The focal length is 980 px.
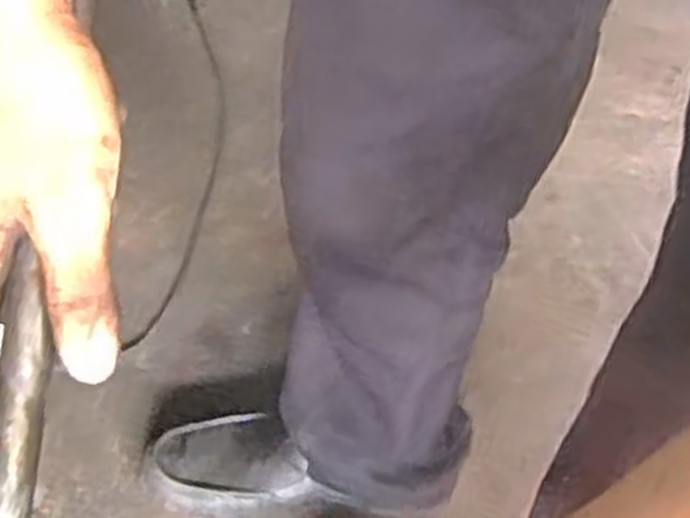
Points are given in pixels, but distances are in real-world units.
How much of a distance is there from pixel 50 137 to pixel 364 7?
31.3 centimetres

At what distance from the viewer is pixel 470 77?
616mm

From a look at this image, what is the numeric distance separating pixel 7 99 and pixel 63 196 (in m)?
0.036

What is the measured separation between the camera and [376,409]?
83.5 cm

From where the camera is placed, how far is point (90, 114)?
0.311 meters

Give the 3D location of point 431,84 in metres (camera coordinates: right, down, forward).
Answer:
(0.051, -0.107, 0.622)

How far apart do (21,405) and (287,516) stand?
0.690m

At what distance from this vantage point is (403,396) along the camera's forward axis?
801 millimetres

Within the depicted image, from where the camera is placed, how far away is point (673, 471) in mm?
311

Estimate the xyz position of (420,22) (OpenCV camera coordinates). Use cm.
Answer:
(4.2, -13.7, 58.9)

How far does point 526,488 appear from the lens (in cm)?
104.9

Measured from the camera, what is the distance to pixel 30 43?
30.4 centimetres

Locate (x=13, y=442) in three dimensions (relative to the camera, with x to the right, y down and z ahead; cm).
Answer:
(-11.7, 6.5, 33.5)

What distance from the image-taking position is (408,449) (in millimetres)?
845

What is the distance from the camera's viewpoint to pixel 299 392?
88.8 cm
